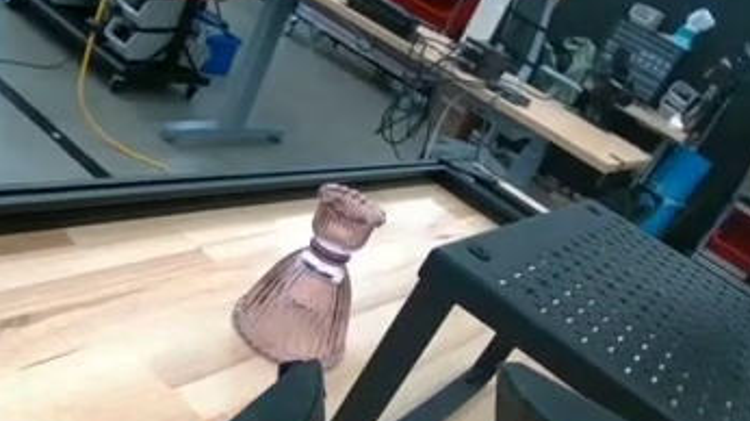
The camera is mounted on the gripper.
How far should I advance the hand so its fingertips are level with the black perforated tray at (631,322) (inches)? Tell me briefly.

Something like 5.5 inches.

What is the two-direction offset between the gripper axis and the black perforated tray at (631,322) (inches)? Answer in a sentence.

Move the gripper 3.7 inches right and 1.9 inches down.

